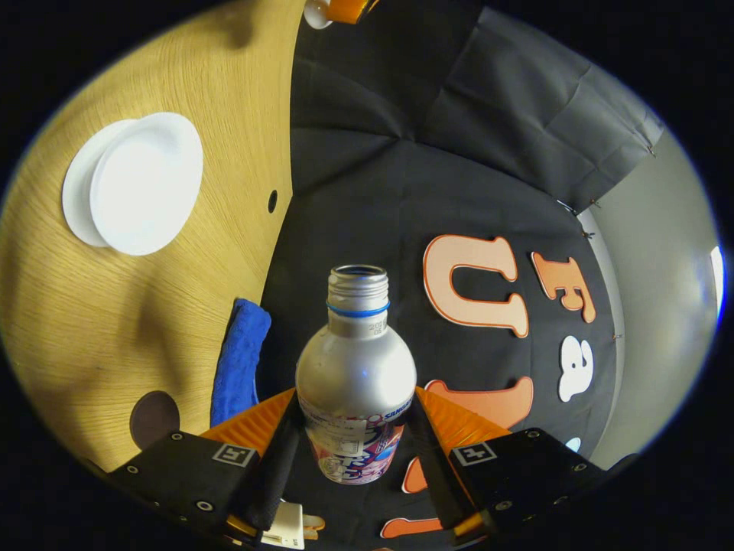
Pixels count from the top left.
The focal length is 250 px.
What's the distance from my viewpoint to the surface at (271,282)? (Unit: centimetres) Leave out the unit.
53
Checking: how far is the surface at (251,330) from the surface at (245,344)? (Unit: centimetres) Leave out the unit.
3
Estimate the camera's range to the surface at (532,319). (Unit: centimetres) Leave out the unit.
57
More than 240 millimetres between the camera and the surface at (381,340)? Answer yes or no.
No.
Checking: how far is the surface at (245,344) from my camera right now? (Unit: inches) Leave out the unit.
13
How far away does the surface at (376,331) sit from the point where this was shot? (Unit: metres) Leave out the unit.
0.10
